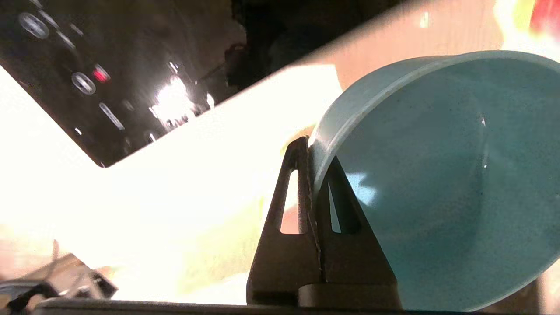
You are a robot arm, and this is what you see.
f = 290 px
Going straight from the teal bowl at column 437, row 175 to the spot at column 77, row 286 covers 0.371 m.
Judging by eye, the spot at column 199, row 136 is 0.263 m from the camera.
Of the spot at column 87, row 247 and the teal bowl at column 437, row 175, the one sitting further away is the spot at column 87, row 247.
The depth of the spot at column 402, row 55 is 0.245 m.
The depth at the spot at column 77, row 286 is 0.310 m.
